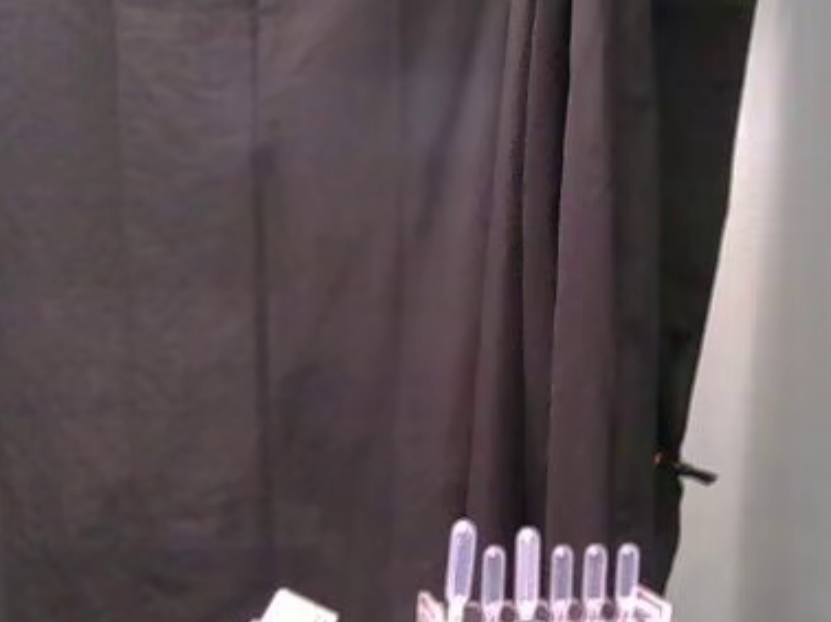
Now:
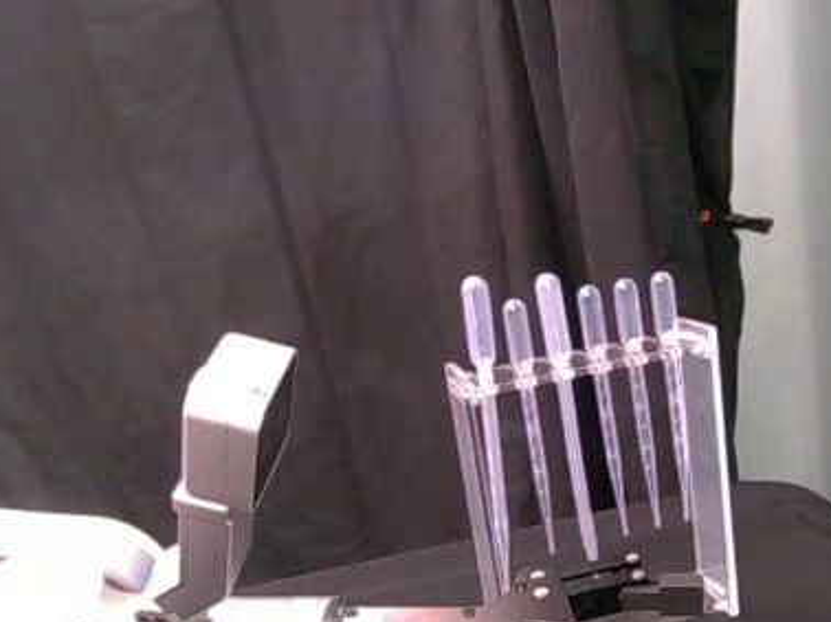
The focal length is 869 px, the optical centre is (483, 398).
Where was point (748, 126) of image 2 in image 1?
[705, 381]
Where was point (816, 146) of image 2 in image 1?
[765, 416]
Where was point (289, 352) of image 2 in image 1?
[330, 620]
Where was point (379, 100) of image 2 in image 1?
[380, 292]
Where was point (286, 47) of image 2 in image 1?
[306, 227]
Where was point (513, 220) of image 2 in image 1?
[483, 432]
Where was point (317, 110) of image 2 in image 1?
[320, 289]
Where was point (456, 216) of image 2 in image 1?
[428, 412]
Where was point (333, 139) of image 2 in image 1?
[329, 317]
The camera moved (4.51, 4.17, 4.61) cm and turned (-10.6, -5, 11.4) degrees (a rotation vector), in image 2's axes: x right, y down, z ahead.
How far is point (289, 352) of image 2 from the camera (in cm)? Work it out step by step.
Match in image 1: (330, 620)
Lens distortion: small
With the camera's turn undone = (330, 620) rotated by (10.6, 5, -11.4) degrees = (440, 471)
Shift in x = 440 − 289 = 151 px
Pixels from centre = 440 − 483 = -43 px
Depth = (focal length × move right − pixels from centre × move ahead) ÷ shift = (869 × 4.51 − (-43) × 4.61) ÷ 151 = (3919.19 − (-198.23)) ÷ 151 = 4117.42 ÷ 151 = 27.3 cm
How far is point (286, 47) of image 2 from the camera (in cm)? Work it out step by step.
Match in image 1: (306, 227)
Lens distortion: small
With the camera's turn undone = (306, 227) rotated by (10.6, 5, -11.4) degrees = (329, 90)
Shift in x = 329 − 286 = 43 px
Pixels from centre = 329 − 483 = -154 px
Depth = (focal length × move right − pixels from centre × move ahead) ÷ shift = (869 × 4.51 − (-154) × 4.61) ÷ 43 = (3919.19 − (-709.94)) ÷ 43 = 4629.13 ÷ 43 = 107.7 cm
